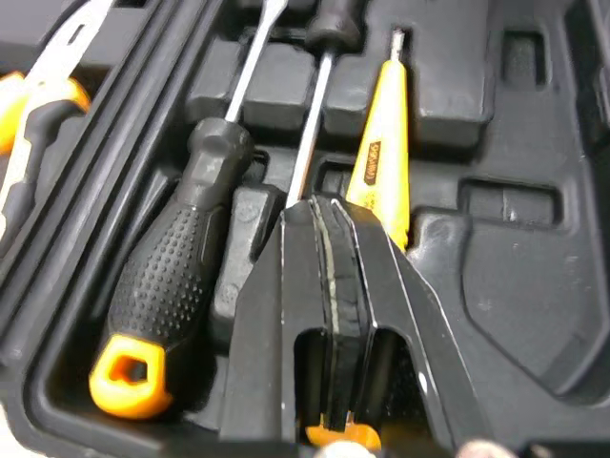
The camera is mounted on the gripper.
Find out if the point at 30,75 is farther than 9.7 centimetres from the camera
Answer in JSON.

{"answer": true}

